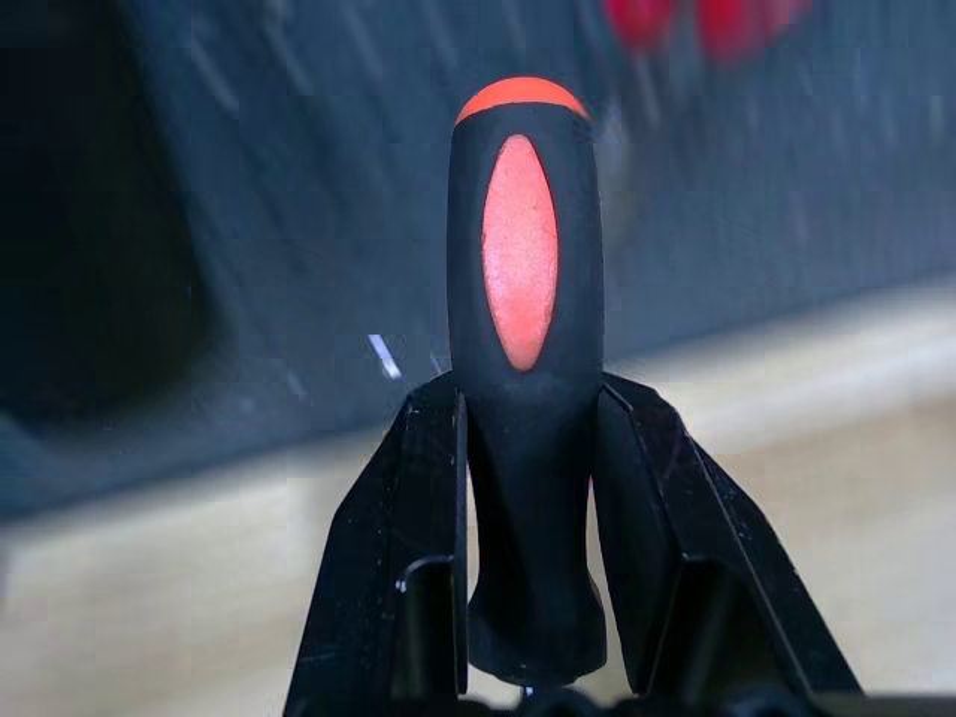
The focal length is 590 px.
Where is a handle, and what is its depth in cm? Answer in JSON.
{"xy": [522, 298], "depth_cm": 8.6}
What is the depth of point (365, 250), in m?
0.260
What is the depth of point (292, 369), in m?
0.303
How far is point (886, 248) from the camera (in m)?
0.336
